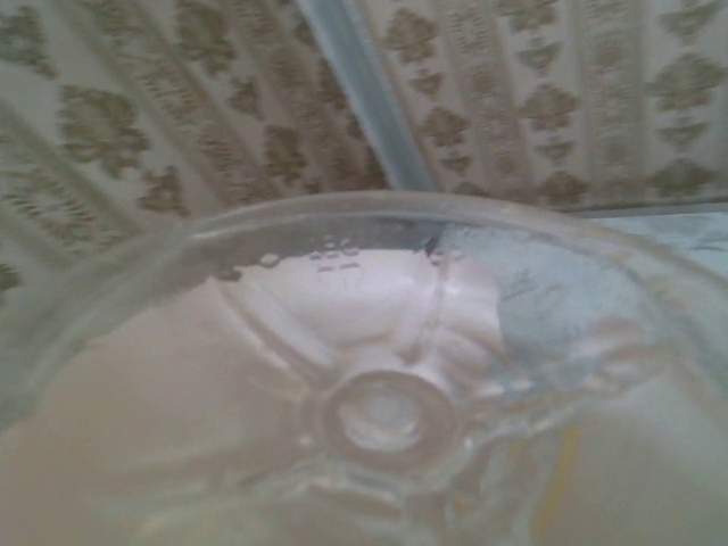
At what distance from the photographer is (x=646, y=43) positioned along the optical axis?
461mm

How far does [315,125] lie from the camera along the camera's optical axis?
21.19 inches

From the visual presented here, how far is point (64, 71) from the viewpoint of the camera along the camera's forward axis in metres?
0.308

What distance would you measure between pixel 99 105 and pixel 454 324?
0.316m

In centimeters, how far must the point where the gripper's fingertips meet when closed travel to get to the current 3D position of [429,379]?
8.1

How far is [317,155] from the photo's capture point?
54.3cm

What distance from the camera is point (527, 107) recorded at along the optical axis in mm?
565

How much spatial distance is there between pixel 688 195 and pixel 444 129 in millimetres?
336

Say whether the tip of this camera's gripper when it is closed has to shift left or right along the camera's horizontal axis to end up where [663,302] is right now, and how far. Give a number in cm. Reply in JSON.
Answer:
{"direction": "right", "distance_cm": 10.9}

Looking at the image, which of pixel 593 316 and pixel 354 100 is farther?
pixel 354 100

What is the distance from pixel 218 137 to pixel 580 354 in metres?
0.372

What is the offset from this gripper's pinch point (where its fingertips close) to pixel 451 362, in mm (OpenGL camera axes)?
(31, 0, -79)

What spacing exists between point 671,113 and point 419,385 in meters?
0.525

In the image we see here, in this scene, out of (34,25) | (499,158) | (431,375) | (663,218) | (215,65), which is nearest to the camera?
(431,375)

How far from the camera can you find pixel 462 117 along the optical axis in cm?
60.9

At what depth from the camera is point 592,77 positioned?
1.667 feet

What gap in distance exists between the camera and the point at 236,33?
1.425 feet

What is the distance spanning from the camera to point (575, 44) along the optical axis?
19.14 inches

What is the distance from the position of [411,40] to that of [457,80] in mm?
77

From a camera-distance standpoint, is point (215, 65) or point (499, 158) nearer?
point (215, 65)

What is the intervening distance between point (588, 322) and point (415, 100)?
0.511 metres

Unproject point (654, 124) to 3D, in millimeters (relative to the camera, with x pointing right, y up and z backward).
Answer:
(343, 178, -524)

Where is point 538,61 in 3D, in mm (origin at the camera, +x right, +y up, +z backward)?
(200, 248, -515)

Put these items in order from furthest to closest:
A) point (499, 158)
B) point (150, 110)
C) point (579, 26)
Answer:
point (499, 158)
point (579, 26)
point (150, 110)

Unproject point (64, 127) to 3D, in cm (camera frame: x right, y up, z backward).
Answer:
(-21.4, 10.3, -30.9)

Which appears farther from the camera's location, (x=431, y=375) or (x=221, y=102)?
(x=221, y=102)
